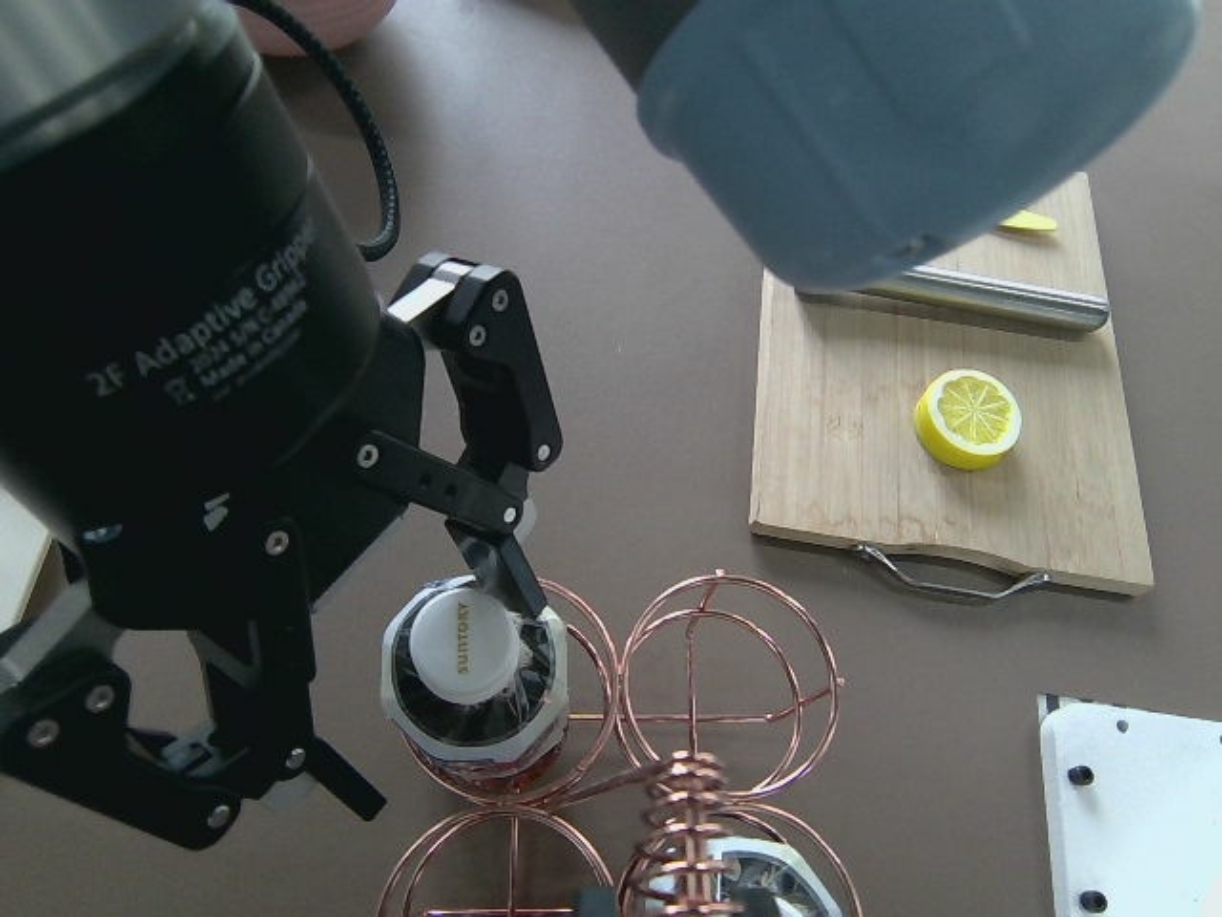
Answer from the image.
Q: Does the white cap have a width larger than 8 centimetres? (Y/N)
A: N.
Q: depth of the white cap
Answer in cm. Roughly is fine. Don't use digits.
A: Thirty-one centimetres.
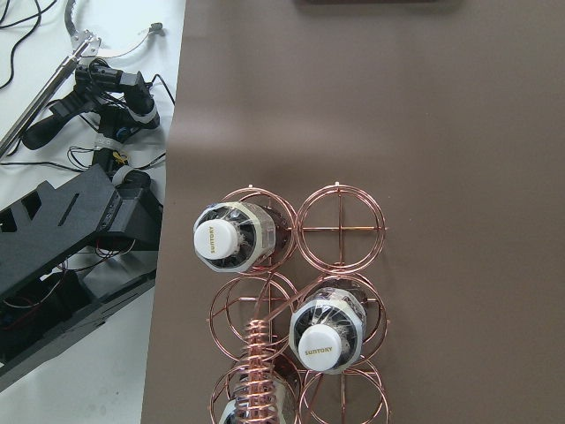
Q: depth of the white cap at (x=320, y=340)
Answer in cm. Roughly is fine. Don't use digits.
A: Twenty-nine centimetres.
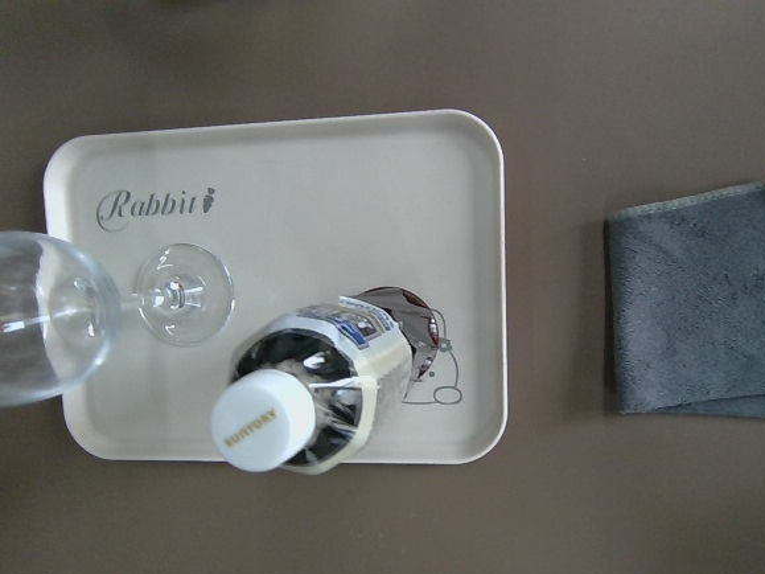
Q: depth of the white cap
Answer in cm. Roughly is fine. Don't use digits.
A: Twenty-one centimetres.
